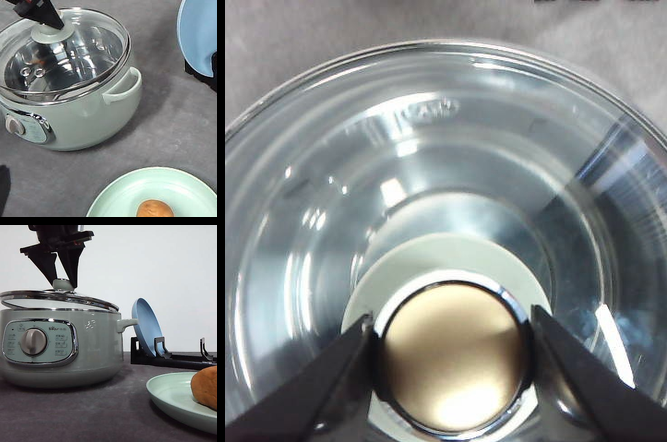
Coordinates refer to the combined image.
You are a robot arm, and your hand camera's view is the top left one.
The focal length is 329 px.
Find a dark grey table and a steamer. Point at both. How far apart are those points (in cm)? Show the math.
Dark grey table: at (195, 132), depth ≈ 56.9 cm
Steamer: at (68, 107), depth ≈ 48.4 cm
Offset in the image plane ≈ 20.9 cm
Depth offset = 56.9 - 48.4 = 8.5 cm
Straight-line distance = √(offset in the image plane² + depth offset²) = √(20.9² + 8.5²) = 22.6 cm
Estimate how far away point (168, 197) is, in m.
0.485
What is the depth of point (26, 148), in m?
0.602
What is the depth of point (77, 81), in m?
0.621
